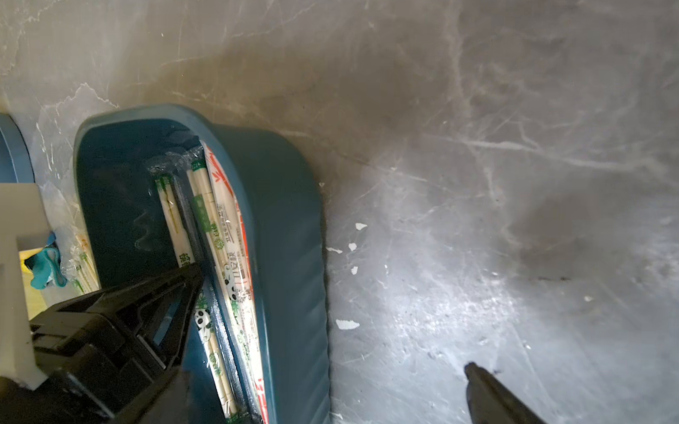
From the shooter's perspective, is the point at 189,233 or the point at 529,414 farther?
the point at 189,233

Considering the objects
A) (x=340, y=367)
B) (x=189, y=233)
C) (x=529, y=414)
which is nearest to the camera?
(x=529, y=414)

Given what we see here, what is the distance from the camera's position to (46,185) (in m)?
0.386

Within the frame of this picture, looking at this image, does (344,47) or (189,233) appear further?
(189,233)

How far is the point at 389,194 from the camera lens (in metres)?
0.148

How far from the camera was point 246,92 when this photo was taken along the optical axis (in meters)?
0.177

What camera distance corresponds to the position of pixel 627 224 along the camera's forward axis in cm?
11.0

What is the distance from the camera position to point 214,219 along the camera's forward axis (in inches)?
7.56

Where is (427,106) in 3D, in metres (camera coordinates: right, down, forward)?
(0.038, -0.043, 0.132)

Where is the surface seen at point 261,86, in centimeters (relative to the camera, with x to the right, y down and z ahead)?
(-4.7, -7.0, 17.1)

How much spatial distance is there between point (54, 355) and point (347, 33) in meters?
0.194

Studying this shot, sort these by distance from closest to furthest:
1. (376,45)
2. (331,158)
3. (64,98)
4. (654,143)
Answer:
1. (654,143)
2. (376,45)
3. (331,158)
4. (64,98)

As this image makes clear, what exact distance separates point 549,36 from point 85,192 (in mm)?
247

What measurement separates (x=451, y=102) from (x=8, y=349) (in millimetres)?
208

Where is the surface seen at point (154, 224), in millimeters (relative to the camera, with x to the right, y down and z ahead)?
(-142, 9, 209)

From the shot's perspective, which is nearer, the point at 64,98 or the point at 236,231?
the point at 236,231

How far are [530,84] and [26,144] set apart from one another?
60.6cm

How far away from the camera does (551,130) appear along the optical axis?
114mm

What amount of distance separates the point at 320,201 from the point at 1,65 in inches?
21.45

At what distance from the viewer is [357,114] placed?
147mm

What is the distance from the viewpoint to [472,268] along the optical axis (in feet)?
0.450

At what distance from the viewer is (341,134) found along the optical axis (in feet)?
0.503

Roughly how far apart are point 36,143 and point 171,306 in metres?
0.394
